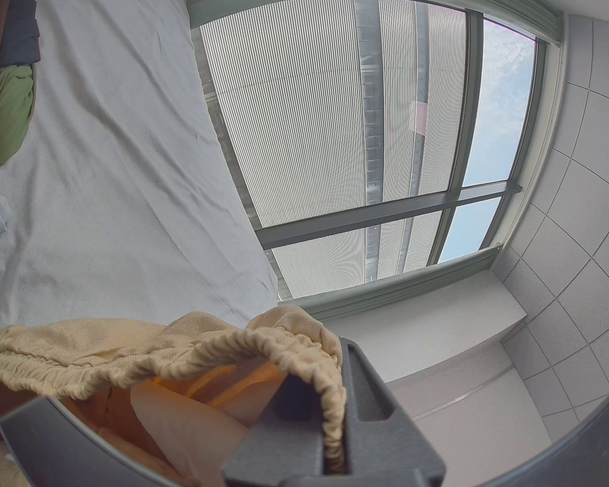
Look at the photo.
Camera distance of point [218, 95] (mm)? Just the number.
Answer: 916
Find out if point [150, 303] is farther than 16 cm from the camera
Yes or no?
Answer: Yes.
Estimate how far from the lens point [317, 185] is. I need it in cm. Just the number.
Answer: 137.7
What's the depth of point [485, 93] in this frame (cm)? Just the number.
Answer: 93.9
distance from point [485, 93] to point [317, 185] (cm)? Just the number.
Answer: 145.9
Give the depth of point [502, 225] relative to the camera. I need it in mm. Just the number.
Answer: 1791
